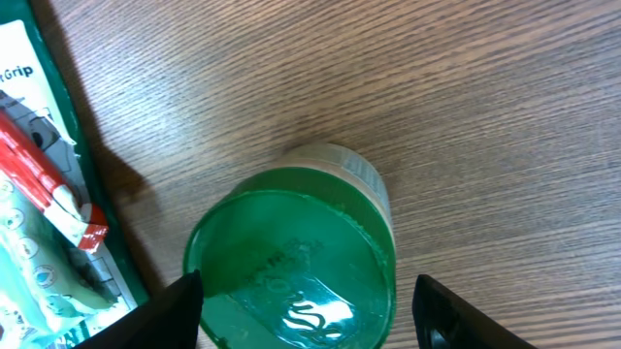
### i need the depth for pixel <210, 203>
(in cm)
18.8

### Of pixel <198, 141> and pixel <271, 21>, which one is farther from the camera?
pixel <198, 141>

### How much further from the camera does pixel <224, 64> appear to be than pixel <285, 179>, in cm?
7.5

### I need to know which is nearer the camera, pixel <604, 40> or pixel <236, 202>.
pixel <236, 202>

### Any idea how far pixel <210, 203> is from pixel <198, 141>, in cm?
3.7

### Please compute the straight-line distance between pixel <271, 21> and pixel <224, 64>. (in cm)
3.3

